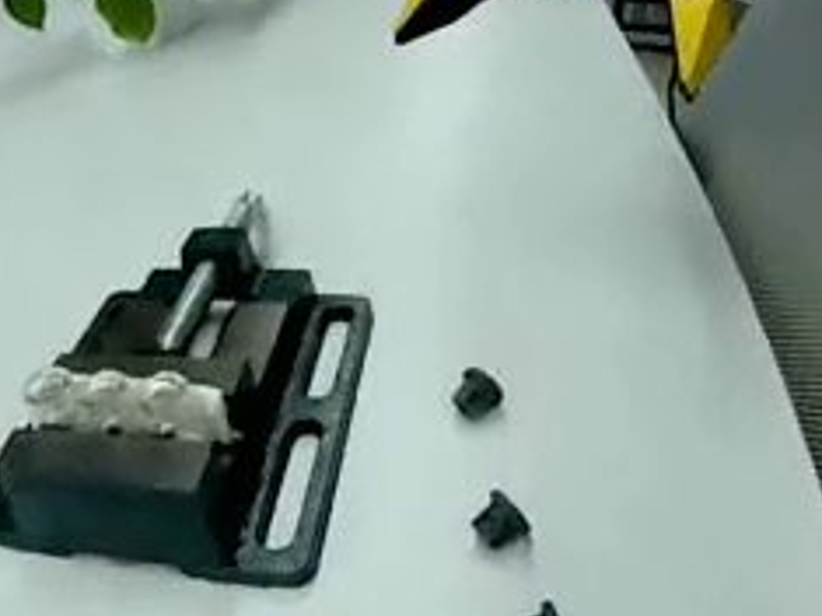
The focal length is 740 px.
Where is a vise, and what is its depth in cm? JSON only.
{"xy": [117, 484], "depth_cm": 21.7}
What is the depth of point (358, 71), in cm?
62.4
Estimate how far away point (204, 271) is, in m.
0.312
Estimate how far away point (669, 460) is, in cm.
27.0
